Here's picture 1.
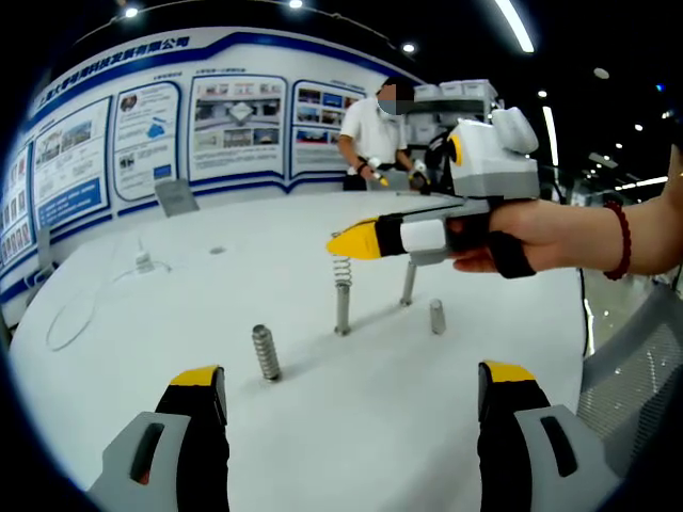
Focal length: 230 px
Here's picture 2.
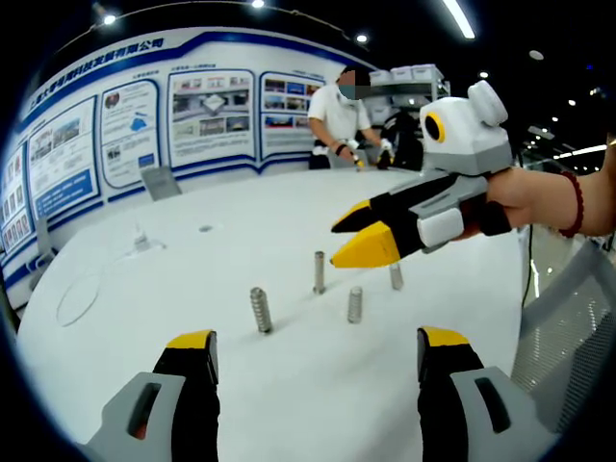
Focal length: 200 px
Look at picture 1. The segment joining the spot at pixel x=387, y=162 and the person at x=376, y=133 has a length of 24 cm.
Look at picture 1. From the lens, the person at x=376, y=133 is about 134 cm away.
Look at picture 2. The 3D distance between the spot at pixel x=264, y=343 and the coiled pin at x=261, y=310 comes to 4 cm.
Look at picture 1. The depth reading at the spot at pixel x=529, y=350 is 19 cm.
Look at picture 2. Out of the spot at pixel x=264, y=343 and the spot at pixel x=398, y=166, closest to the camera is the spot at pixel x=264, y=343.
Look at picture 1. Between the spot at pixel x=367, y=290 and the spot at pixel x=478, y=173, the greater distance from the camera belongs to the spot at pixel x=367, y=290.
